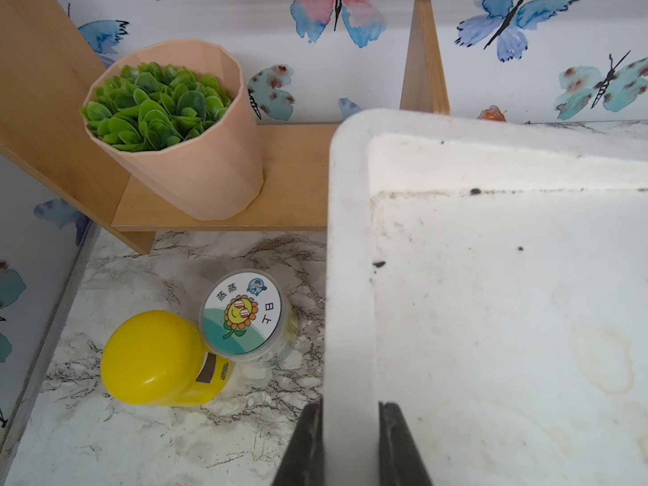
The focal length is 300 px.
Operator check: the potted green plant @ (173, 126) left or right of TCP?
It's left for the potted green plant @ (173, 126).
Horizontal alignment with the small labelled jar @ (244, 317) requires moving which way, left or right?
Left, no doubt.
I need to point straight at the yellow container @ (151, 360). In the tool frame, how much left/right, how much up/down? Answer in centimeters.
To center the yellow container @ (151, 360) on the tool axis, the gripper moves 15.7 centimetres to the left and 9.9 centimetres down.
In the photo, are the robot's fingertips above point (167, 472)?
Yes.
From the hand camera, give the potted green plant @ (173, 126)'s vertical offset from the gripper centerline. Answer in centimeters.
Go 5.9 centimetres up.
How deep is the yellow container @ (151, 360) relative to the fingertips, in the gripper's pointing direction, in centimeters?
Roughly 11.5 centimetres ahead of the tips.
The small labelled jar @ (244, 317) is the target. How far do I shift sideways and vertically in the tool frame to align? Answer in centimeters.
Aligning the claw with the small labelled jar @ (244, 317) in the gripper's own frame takes 9.5 centimetres to the left and 9.7 centimetres down.
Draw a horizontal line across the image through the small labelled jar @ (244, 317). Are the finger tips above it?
No.
